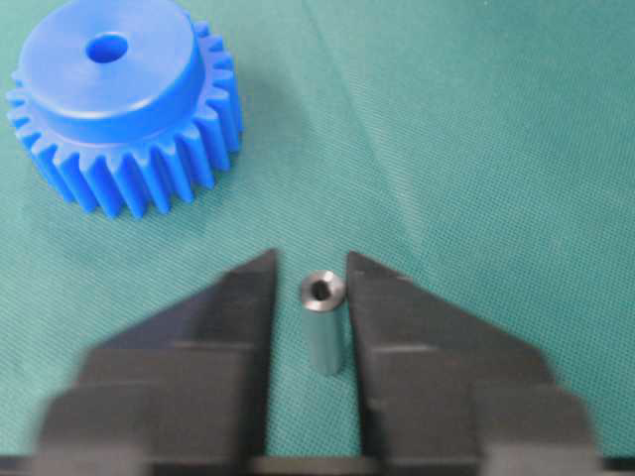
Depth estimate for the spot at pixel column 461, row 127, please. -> Looks like 0.246 metres.
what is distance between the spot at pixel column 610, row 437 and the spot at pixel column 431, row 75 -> The distance is about 0.150 metres.
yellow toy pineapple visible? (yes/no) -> No.
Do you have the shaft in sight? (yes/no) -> Yes.
